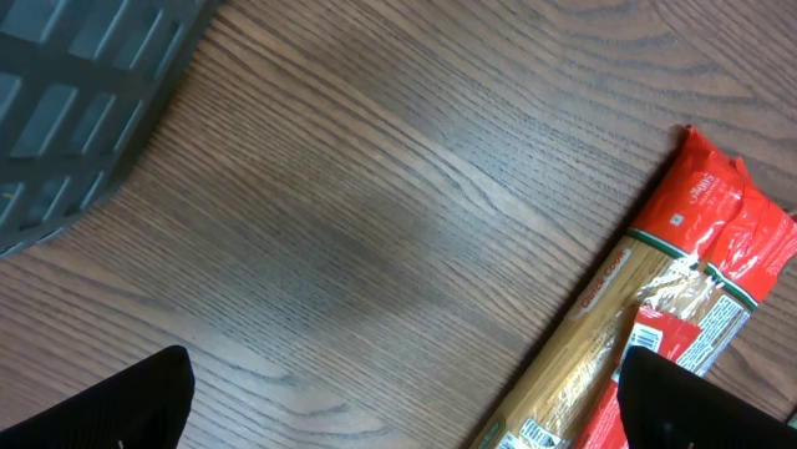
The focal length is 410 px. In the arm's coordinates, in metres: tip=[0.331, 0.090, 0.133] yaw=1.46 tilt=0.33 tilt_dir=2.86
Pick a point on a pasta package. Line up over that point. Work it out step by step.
Pasta package: pixel (704, 250)
Going straight down, the gripper lands at: (384, 250)
Error right in the picture ~ 0.166 m
Error up in the picture ~ 0.007 m
Picture right, in the arm's axes = (cos(yaw), sin(yaw)) = (cos(1.46), sin(1.46)) = (0.111, 0.994)
Picture up, in the arm's axes = (-sin(yaw), cos(yaw)) = (-0.994, 0.111)
Move = error right * picture right + error up * picture up = 0.166 * (0.111, 0.994) + 0.007 * (-0.994, 0.111) = (0.011, 0.166) m
Goal = tip + move = (0.331, 0.090) + (0.011, 0.166) = (0.342, 0.256) m
Length of the move = sqrt(0.011**2 + 0.166**2) = 0.166 m
Lined up already (within 0.02 m)? 0.166 >= 0.02, so no
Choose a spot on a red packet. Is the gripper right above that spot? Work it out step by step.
Red packet: pixel (665, 334)
Going straight down, the gripper lands at: (384, 250)
Error right in the picture ~ 0.144 m
Error up in the picture ~ -0.035 m
Picture right, in the arm's axes = (cos(yaw), sin(yaw)) = (cos(1.46), sin(1.46)) = (0.111, 0.994)
Picture up, in the arm's axes = (-sin(yaw), cos(yaw)) = (-0.994, 0.111)
Move = error right * picture right + error up * picture up = 0.144 * (0.111, 0.994) + (-0.035) * (-0.994, 0.111) = (0.051, 0.139) m
Goal = tip + move = (0.331, 0.090) + (0.051, 0.139) = (0.382, 0.229) m
Length of the move = sqrt(0.051**2 + 0.139**2) = 0.148 m
Lined up (within 0.02 m)? 0.148 >= 0.02, so no
